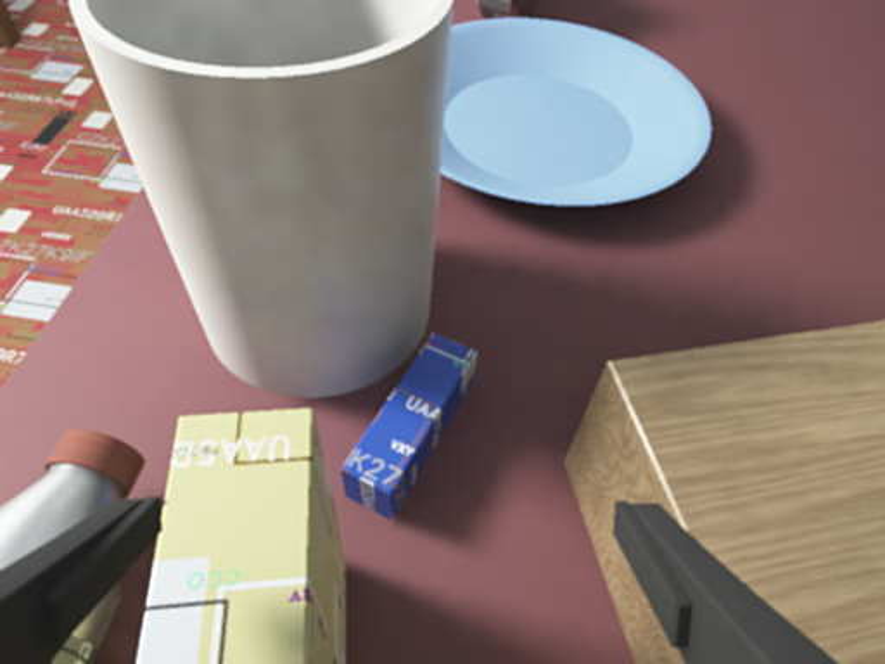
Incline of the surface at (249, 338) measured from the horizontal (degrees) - 89°
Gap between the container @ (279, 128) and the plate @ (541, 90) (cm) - 4.2 cm
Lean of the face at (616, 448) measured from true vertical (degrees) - 0°
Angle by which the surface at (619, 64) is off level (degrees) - 29°
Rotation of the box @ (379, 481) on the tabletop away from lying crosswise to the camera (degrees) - 63°
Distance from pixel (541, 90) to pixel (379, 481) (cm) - 33.0 cm
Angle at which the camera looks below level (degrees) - 51°
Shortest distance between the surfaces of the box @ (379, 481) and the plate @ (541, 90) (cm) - 10.3 cm
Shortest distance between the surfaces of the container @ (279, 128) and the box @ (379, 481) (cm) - 1.1 cm
